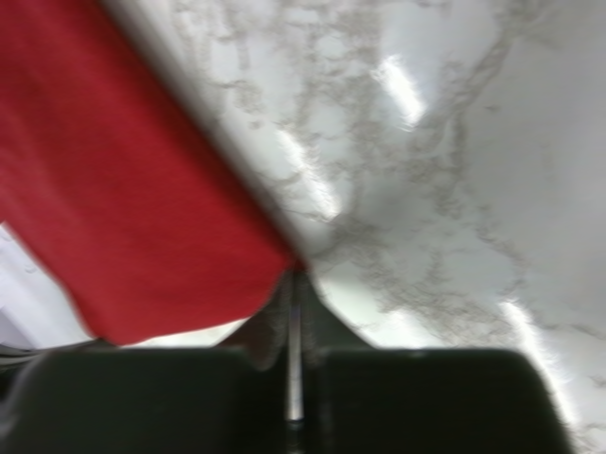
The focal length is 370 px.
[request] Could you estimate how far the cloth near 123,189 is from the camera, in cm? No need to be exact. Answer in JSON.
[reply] {"result_cm": 18}
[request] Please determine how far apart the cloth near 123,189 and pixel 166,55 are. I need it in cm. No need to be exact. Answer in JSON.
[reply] {"result_cm": 7}
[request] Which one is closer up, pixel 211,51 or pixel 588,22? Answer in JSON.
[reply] {"result": "pixel 588,22"}
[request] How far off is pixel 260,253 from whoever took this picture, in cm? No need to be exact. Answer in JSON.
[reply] {"result_cm": 15}
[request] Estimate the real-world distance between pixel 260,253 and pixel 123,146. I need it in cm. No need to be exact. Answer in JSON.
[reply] {"result_cm": 8}
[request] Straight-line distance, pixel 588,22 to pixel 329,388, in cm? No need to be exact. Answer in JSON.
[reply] {"result_cm": 9}
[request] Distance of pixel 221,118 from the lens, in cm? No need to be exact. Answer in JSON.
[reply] {"result_cm": 14}
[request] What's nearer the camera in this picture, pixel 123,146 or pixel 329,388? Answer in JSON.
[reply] {"result": "pixel 329,388"}
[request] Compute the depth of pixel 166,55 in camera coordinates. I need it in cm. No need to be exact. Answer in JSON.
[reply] {"result_cm": 13}
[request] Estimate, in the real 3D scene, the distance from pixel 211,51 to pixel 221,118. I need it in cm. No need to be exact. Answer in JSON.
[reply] {"result_cm": 2}
